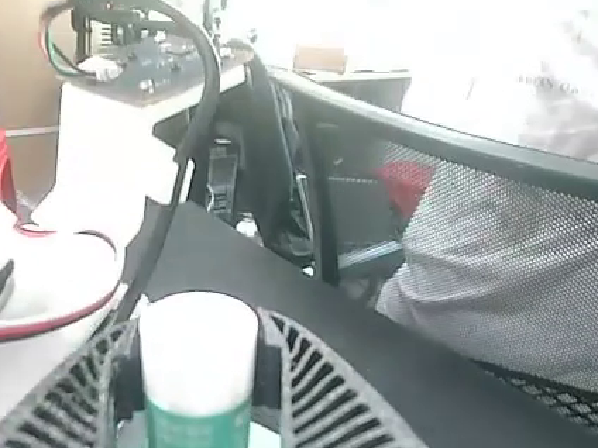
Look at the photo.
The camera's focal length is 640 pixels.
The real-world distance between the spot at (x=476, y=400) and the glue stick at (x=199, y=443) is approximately 16.5 inches.
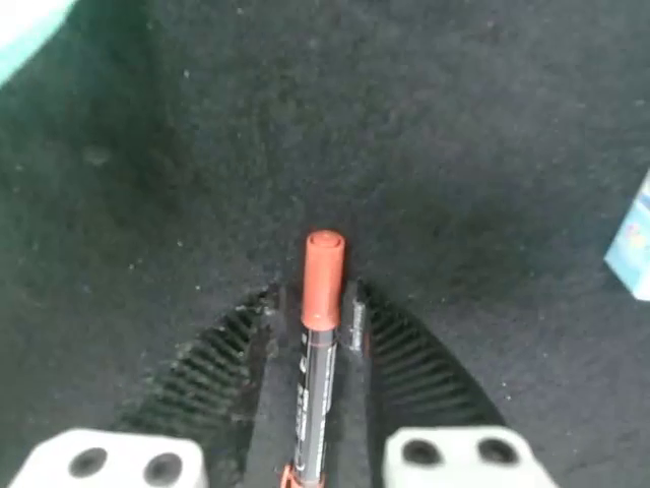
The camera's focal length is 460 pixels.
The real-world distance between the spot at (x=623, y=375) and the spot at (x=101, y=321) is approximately 7.0 inches.
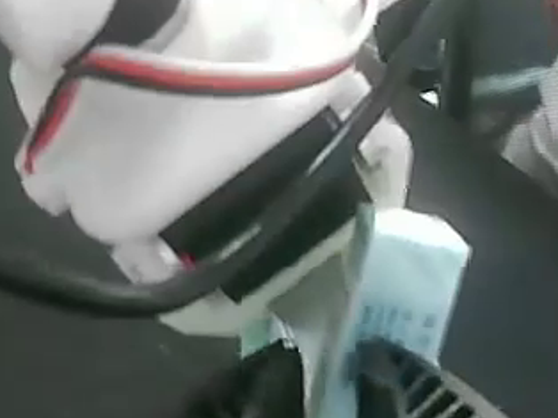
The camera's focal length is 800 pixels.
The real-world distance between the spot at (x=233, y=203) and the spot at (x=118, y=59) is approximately 1.2 inches.
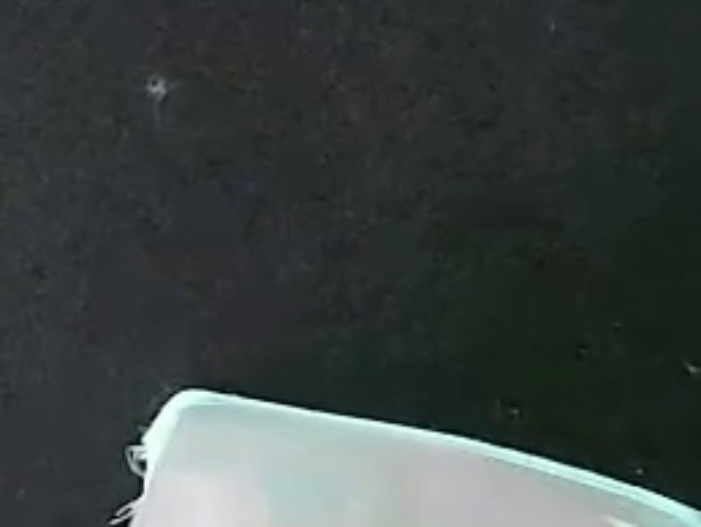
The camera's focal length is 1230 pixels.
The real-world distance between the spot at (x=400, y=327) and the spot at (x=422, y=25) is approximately 2.5 inches.
